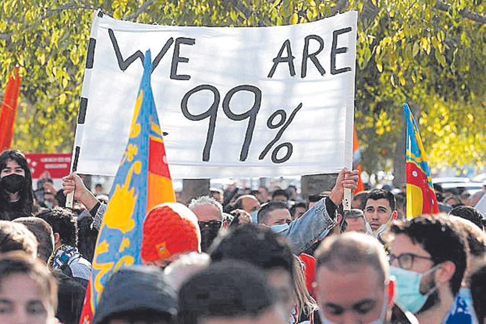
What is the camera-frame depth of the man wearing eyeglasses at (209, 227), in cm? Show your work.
Edge pixels: (191, 199), (208, 250)
True size across the view ≈ 32.3 cm
Size in pixels = √((208 − 191)² + (250 − 199)²) = 54 px
Focal length ≈ 2360 px
Depth = focal length × true size ÷ size in pixels = 2360 × 32.3 ÷ 54 = 1411.6 cm
